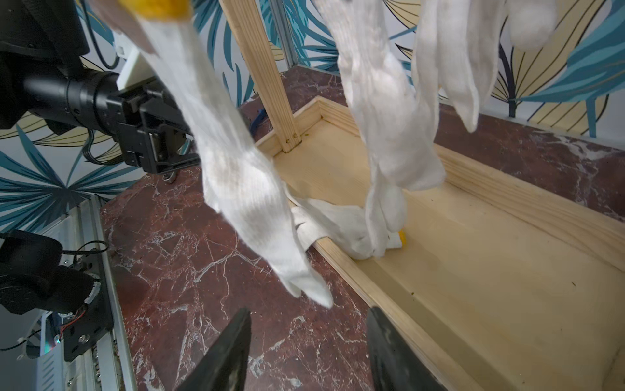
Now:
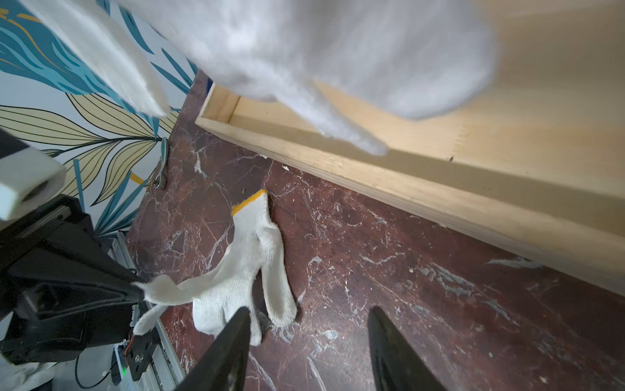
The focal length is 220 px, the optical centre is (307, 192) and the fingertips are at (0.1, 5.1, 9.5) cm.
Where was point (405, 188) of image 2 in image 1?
[386, 304]
